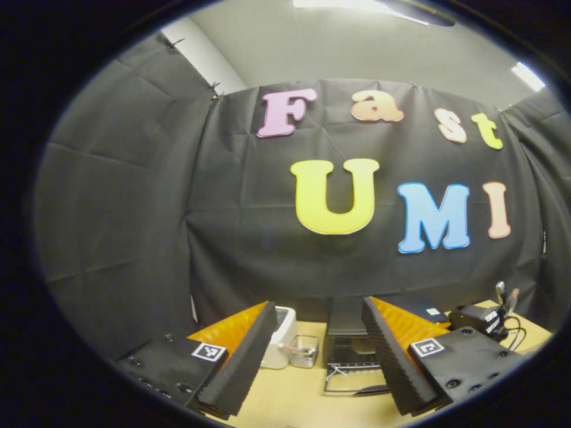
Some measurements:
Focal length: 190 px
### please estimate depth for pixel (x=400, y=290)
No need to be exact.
It's 59 cm away.

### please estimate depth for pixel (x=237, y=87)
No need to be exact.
It's 181 cm away.

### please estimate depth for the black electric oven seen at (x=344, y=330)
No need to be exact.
It's 36 cm away.

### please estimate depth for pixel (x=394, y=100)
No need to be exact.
It's 70 cm away.

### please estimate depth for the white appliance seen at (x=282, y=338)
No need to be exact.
It's 40 cm away.

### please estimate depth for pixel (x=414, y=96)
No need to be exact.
It's 66 cm away.

